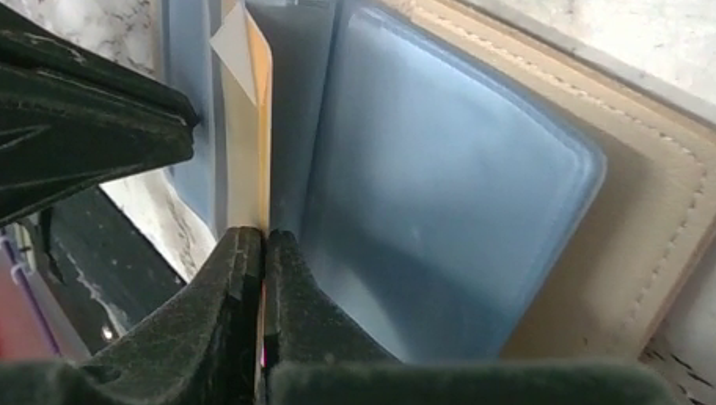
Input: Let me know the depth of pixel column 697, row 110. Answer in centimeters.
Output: Maybe 9.6 cm.
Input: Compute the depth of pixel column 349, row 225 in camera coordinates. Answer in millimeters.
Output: Close to 145 mm.
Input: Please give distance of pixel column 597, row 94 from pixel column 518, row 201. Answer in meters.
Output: About 0.020 m.
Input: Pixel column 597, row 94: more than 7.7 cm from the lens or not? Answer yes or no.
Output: yes
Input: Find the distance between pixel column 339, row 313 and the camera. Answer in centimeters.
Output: Around 9.6 cm.
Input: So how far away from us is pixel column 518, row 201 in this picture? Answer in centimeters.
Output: Looks like 10.8 cm.
